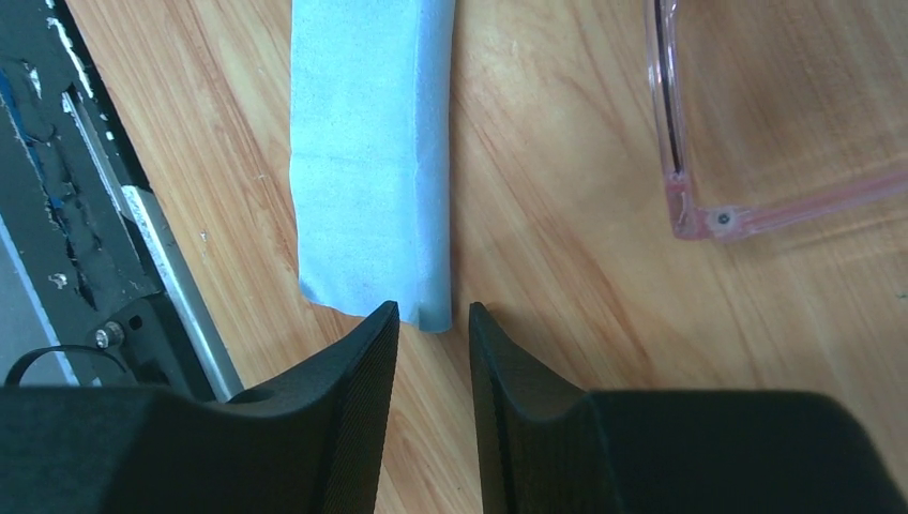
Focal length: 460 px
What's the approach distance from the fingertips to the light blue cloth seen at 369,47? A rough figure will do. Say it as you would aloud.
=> Three inches
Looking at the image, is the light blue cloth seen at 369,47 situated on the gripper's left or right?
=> Left
